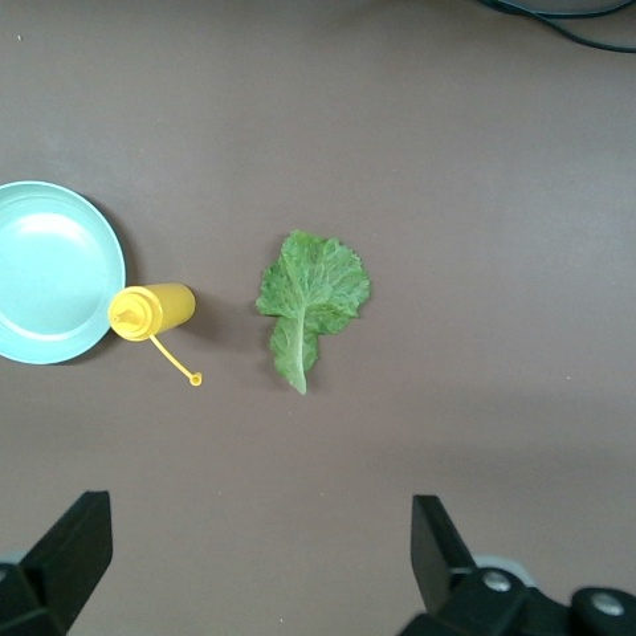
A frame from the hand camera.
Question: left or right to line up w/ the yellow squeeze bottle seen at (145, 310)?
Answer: Left

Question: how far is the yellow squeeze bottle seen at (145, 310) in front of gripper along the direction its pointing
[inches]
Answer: 10.7 inches

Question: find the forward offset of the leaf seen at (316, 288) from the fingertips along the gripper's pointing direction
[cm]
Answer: 40.0 centimeters

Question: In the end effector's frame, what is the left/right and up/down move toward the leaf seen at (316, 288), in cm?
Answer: 3.2 centimeters right and 4.8 centimeters up

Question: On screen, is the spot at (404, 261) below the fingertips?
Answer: No

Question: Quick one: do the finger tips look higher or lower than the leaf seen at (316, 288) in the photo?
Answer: Lower

